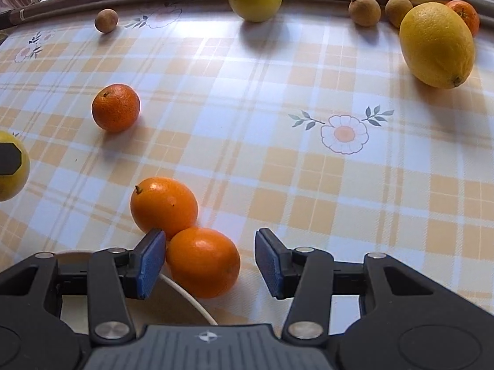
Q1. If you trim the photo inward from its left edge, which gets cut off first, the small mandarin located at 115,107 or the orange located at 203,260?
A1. the small mandarin

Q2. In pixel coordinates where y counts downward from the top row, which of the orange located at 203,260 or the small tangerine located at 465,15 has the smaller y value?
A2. the small tangerine

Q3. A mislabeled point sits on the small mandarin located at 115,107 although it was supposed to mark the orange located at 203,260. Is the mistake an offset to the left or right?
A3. left

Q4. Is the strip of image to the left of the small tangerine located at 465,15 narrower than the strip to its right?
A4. no

